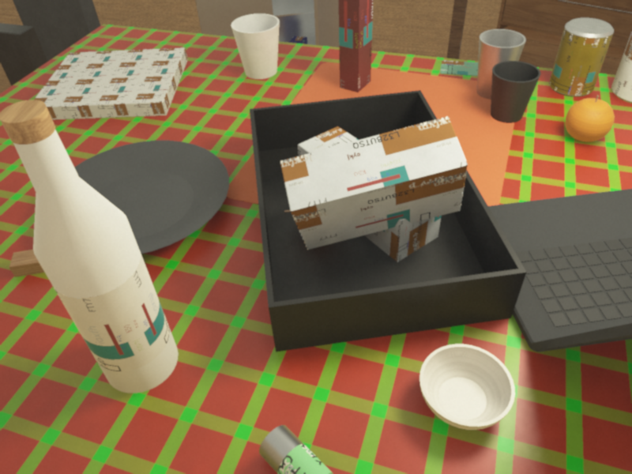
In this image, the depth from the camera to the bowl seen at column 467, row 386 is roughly 0.525 m.
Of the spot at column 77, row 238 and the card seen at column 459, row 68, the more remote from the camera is the card seen at column 459, row 68.
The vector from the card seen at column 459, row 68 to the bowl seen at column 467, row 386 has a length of 0.687 m.
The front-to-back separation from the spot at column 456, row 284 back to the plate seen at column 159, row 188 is 0.247 m.
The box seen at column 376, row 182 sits 0.537 m from the camera.
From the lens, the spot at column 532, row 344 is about 0.548 m away.
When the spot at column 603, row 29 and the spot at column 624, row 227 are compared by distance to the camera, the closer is the spot at column 624, row 227.
